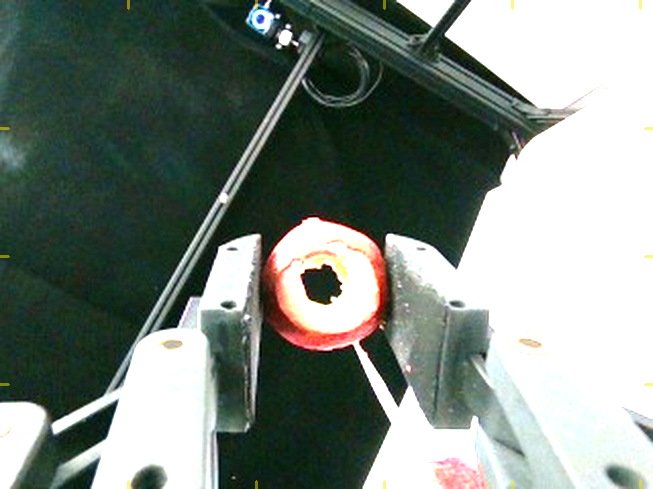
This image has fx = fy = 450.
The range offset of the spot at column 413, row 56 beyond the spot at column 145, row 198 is 0.7 feet.
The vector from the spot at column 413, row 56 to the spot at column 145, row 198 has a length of 3.2 feet.
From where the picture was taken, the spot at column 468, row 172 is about 5.3 feet away.
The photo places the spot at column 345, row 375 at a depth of 4.5 feet.
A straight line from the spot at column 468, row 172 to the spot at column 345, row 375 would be 2.7 feet long.
